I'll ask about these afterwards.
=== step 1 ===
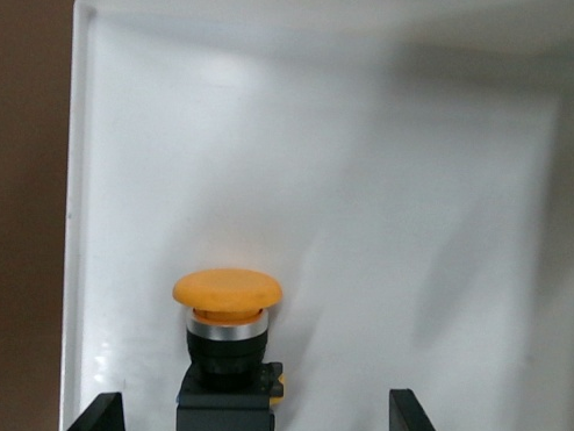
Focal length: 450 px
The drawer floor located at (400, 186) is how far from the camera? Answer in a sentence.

Relative to the camera, the drawer floor located at (400, 186) sits at a depth of 18.7 centimeters.

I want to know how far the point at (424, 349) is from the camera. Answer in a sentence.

In camera coordinates, the point at (424, 349) has a depth of 19.3 centimeters.

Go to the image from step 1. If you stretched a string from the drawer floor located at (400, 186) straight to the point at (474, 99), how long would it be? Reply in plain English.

Straight-line distance, the drawer floor located at (400, 186) to the point at (474, 99): 4.7 centimeters.

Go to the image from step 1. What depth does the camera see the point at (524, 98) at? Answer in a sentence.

The distance between the lens and the point at (524, 98) is 18.6 centimeters.

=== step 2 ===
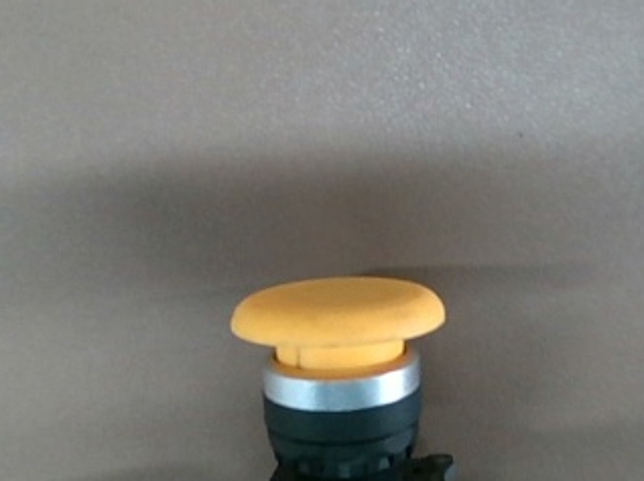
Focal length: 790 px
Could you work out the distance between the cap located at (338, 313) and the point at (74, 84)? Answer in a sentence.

A string stretched from the cap located at (338, 313) to the point at (74, 84) would measure 7.6 centimeters.

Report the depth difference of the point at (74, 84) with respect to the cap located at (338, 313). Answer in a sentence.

How much farther the point at (74, 84) is than the cap located at (338, 313) from the camera: 2.7 centimeters.

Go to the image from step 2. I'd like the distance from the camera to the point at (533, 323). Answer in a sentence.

The camera sees the point at (533, 323) at a depth of 16.4 centimeters.

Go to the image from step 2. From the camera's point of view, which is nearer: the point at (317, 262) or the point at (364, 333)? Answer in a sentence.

In the comparison between the point at (317, 262) and the point at (364, 333), the closer to the camera is the point at (364, 333).

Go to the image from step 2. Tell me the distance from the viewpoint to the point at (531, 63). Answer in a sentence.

The point at (531, 63) is at a depth of 15.6 centimeters.

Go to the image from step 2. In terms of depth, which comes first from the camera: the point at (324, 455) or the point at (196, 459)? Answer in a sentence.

Weighing the point at (324, 455) against the point at (196, 459) for camera distance, the nearer is the point at (324, 455).

